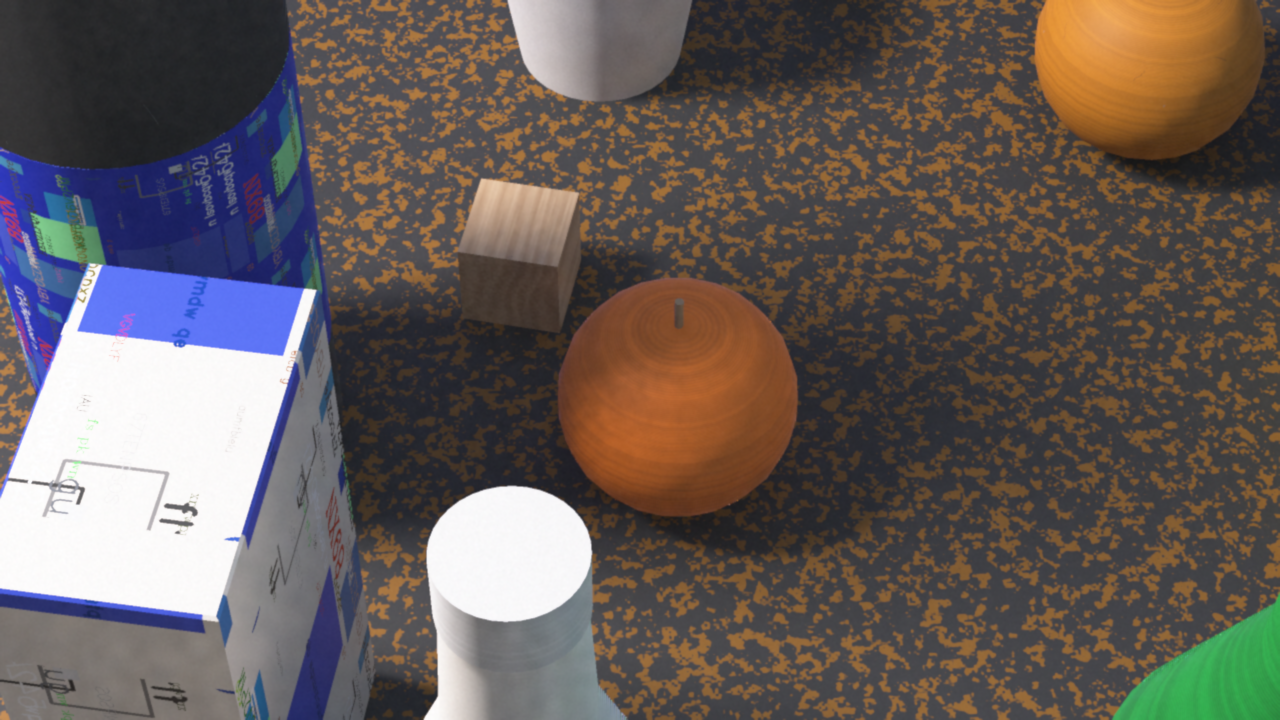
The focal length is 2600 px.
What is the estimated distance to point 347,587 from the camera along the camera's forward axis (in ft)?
2.218

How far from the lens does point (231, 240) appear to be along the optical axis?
0.675 m

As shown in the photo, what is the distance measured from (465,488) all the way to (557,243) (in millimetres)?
81

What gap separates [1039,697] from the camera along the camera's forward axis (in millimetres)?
725

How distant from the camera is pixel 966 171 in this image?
853 mm

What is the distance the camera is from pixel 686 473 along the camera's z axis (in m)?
0.725

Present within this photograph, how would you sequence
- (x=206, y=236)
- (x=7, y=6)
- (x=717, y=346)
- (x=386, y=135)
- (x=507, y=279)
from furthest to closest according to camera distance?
(x=386, y=135) → (x=507, y=279) → (x=717, y=346) → (x=206, y=236) → (x=7, y=6)

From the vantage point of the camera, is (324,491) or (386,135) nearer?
(324,491)

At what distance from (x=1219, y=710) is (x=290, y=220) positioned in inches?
12.60

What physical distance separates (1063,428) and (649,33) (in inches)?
7.45

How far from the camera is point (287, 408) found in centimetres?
58.5

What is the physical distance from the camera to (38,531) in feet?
1.834

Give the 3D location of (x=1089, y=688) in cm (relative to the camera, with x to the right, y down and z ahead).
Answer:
(12.5, 9.2, 72.7)

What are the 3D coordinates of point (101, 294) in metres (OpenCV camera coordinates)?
(-0.124, -0.015, 0.602)

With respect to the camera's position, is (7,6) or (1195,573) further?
(1195,573)

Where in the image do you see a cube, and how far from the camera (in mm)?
(520,255), 788 mm

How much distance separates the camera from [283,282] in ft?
2.311

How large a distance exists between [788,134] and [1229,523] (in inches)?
7.92
